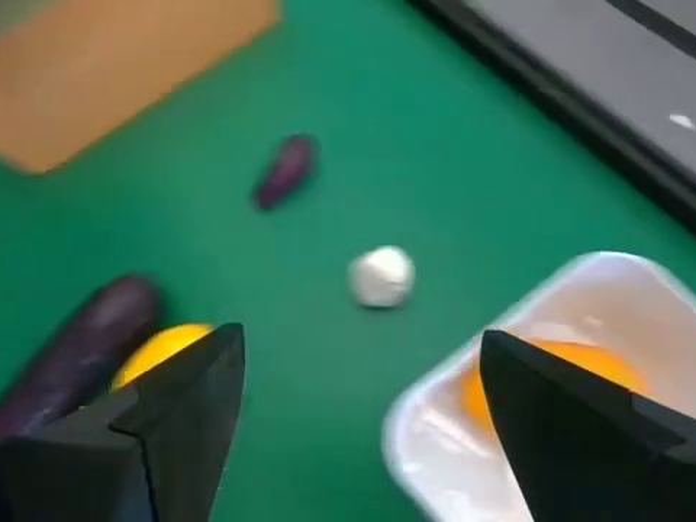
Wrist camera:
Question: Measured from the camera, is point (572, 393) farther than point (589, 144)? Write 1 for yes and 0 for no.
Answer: 0

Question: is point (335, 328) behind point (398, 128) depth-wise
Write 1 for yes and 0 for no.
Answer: 0

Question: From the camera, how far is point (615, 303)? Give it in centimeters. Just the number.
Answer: 21.1

